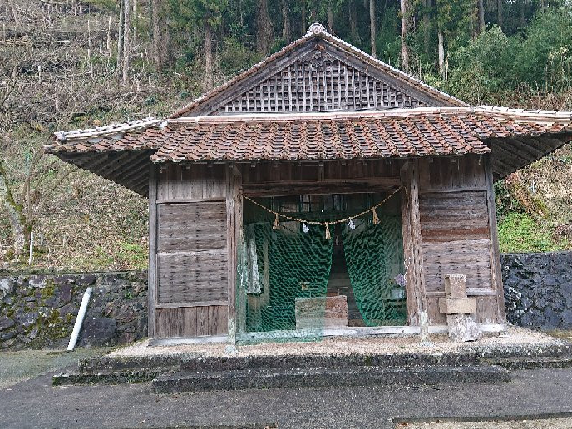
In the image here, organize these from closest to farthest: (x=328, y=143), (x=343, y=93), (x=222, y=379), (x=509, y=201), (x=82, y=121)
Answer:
(x=222, y=379) → (x=328, y=143) → (x=343, y=93) → (x=509, y=201) → (x=82, y=121)

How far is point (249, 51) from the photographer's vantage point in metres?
28.7

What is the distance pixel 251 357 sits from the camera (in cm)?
640

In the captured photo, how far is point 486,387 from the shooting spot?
5.48 meters

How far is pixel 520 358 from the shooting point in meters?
6.37

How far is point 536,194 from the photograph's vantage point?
17.0m

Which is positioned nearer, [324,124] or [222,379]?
[222,379]

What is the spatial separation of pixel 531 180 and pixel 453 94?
601cm

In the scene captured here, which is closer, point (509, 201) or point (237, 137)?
point (237, 137)

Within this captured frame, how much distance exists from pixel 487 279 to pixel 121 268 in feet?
35.4

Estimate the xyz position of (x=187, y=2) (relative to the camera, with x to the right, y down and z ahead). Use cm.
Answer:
(-538, -1168, 2550)

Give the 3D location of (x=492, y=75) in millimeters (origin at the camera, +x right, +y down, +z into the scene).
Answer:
(10151, -6849, 21452)

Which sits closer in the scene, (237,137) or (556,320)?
(237,137)

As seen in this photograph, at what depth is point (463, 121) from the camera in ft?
26.3

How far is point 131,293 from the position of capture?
11.6 m

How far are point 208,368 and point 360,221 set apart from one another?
5402 millimetres

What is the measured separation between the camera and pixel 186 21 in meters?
26.3

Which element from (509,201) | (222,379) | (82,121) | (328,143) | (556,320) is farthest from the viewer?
(82,121)

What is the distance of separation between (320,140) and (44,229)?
13472 millimetres

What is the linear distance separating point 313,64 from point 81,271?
314 inches

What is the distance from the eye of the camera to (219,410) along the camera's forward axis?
5123 millimetres

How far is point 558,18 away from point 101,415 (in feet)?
76.8

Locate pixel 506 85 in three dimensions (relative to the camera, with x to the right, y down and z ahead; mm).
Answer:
(11011, -6457, 21724)
